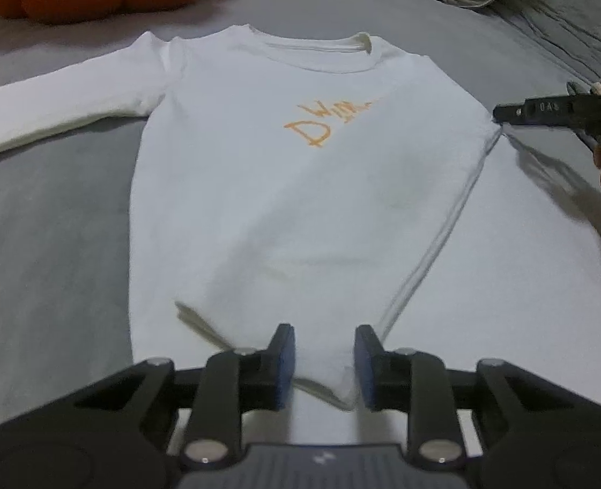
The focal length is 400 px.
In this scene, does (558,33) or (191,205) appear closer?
(191,205)

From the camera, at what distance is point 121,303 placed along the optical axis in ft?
0.525

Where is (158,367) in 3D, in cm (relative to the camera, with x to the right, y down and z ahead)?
(-3.6, 3.1, 9.2)

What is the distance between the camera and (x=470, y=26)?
0.738m

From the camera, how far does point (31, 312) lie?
0.145 metres

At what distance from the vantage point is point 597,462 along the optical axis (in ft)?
0.148

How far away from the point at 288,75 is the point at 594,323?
316 mm

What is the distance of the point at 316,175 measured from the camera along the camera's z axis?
0.240 m

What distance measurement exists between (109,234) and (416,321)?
6.17 inches

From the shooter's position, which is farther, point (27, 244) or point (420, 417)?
point (27, 244)

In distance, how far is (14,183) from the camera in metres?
0.190

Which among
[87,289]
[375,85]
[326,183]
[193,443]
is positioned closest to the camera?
[193,443]

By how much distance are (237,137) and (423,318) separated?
0.528 ft

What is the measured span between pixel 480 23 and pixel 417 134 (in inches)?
28.98

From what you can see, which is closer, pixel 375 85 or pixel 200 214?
pixel 200 214

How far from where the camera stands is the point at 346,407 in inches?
5.87

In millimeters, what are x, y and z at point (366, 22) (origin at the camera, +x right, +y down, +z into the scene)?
(97, -340, 540)

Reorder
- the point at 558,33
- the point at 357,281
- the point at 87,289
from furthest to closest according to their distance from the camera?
the point at 558,33 > the point at 357,281 > the point at 87,289

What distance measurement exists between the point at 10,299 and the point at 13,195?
0.239 feet

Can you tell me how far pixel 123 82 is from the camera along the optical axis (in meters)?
0.270

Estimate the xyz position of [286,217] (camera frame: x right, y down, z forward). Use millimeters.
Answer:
(-7, -14, 210)

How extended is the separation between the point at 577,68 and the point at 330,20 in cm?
65.3

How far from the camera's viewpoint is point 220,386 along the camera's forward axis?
8.4cm
